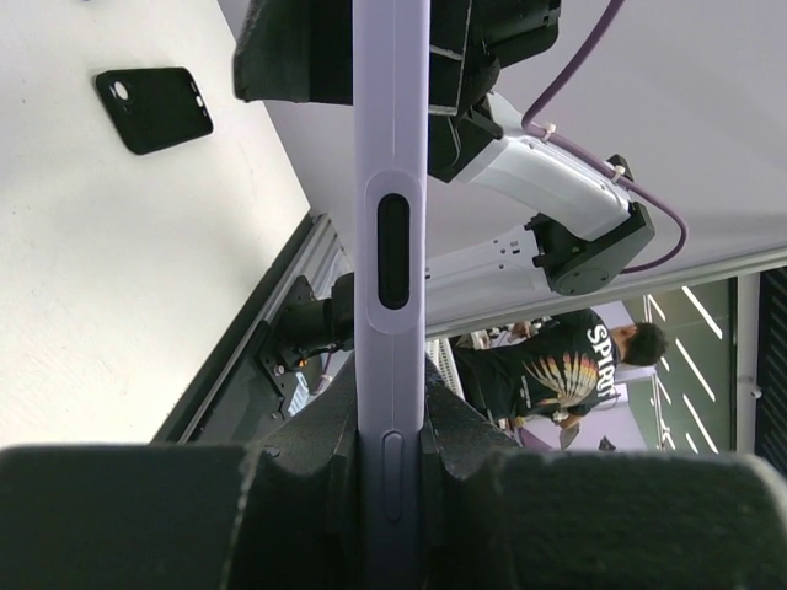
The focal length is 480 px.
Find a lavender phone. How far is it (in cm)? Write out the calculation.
Pixel: (391, 148)
Edges: (355, 295), (424, 295)
Size in the image = 424 - 355 = 69 px
Actual size ≈ 1.1 cm
Depth = focal length · actual size / size in the image = 480 · 1.1 / 69 = 7.7 cm
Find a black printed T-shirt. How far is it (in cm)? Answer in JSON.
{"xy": [553, 369], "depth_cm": 201.6}
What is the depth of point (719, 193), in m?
0.778
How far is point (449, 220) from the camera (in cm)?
87.1
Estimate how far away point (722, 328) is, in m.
3.845
